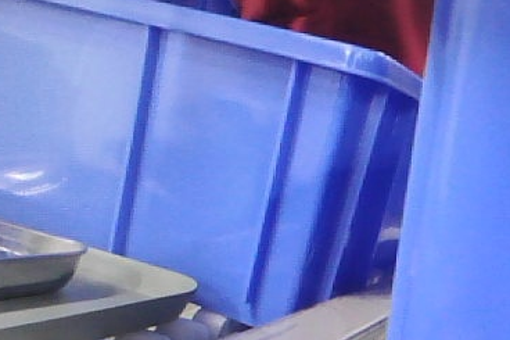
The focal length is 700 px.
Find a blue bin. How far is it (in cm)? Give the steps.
Pixel: (230, 151)
Opposite edges: (112, 248), (164, 4)
Span in pixels = √((164 - 112)² + (248 - 4)²) = 249 px
True span ≈ 17.0 cm
Depth = focal length × true span / span in pixels = 700 × 17.0 / 249 = 47.8 cm
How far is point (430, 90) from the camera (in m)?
0.19
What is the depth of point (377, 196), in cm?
52.7
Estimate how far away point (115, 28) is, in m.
0.48
